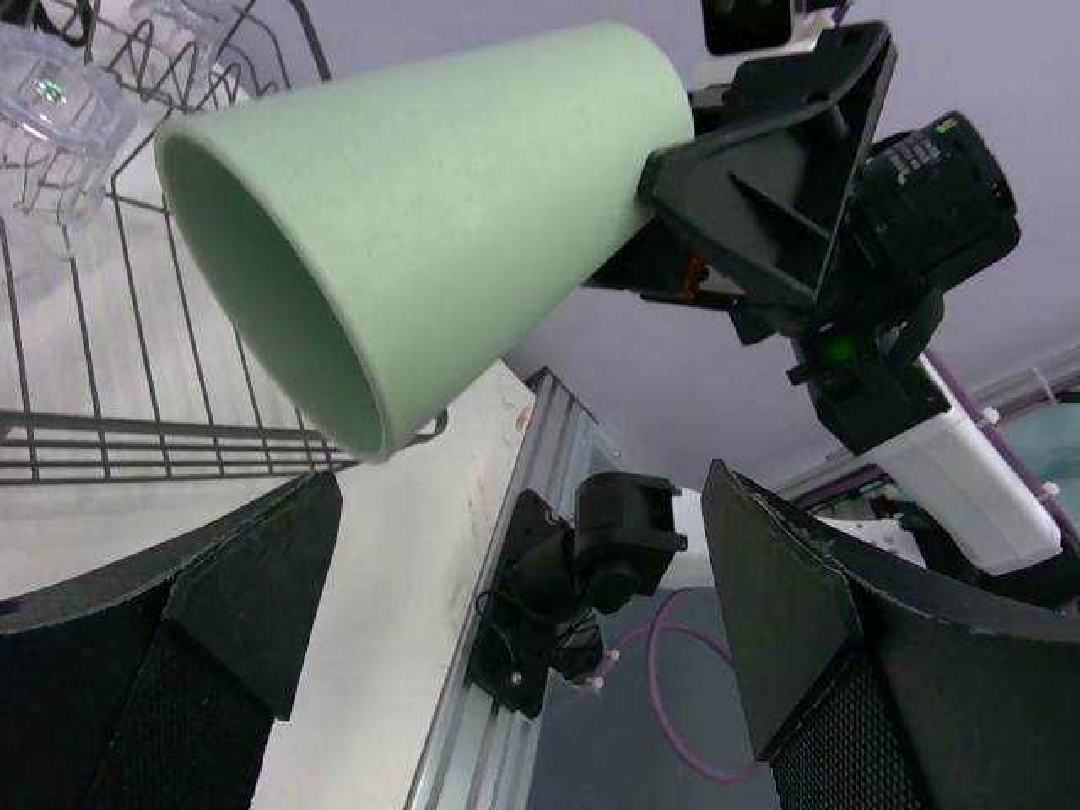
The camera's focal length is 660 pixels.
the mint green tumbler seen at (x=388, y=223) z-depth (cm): 12.6
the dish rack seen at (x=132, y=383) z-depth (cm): 37.9
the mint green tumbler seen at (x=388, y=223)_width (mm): 72
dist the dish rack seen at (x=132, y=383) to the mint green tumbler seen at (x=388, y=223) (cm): 33.0
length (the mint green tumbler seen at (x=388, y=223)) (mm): 115
